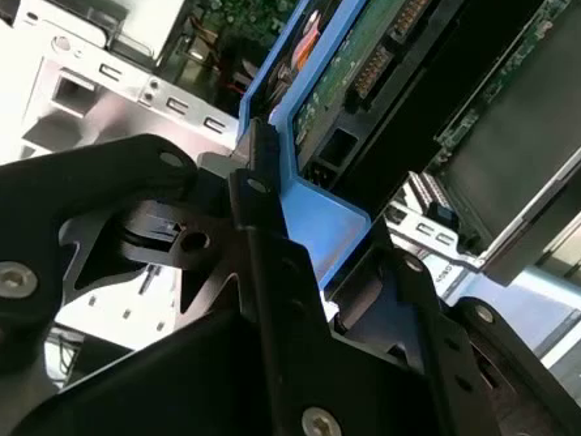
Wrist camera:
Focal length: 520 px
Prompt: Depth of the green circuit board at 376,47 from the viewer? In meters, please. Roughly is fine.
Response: 0.13

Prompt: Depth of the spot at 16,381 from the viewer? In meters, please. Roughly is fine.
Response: 0.07

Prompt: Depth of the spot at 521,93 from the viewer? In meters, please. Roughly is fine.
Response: 0.41

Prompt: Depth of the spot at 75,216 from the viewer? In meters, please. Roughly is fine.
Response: 0.09

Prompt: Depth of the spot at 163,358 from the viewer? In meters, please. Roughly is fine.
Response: 0.07

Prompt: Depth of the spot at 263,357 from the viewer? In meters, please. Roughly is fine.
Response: 0.07

